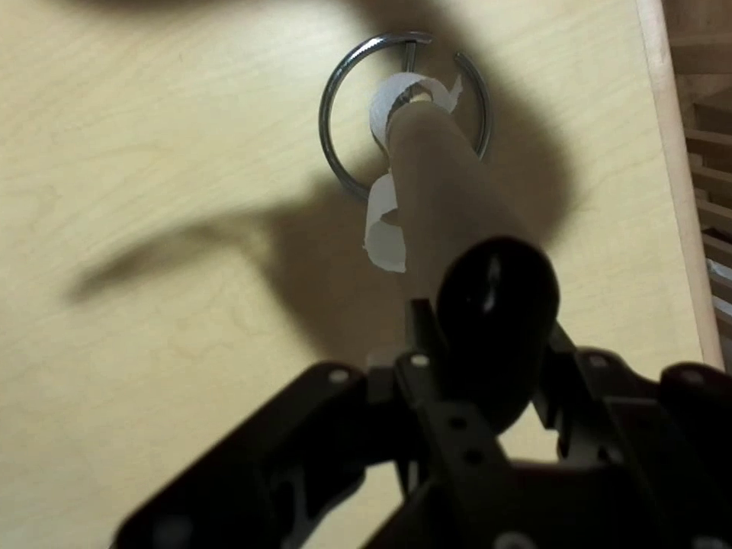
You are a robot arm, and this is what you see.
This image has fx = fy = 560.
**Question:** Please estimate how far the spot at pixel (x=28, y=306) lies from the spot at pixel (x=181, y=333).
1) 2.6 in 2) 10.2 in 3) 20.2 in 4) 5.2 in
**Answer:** 4

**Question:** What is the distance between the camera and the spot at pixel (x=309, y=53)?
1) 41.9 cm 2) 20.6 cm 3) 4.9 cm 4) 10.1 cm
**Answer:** 1

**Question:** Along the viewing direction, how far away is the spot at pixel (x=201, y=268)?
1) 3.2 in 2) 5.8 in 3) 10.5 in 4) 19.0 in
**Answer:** 4

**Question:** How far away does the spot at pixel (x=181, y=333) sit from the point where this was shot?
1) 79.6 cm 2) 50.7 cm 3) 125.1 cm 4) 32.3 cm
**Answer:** 2

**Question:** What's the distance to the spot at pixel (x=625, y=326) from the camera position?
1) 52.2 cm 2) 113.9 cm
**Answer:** 1

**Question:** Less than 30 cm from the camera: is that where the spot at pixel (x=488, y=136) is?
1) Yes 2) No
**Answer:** 2

